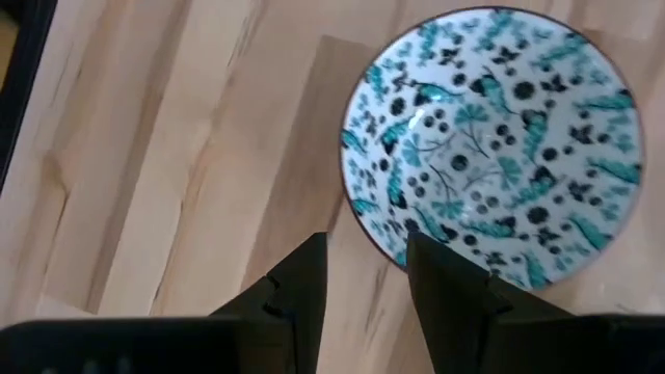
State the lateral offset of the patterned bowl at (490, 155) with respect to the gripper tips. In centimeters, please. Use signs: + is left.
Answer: -7.2
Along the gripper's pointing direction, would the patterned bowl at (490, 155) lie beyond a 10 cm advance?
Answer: No.
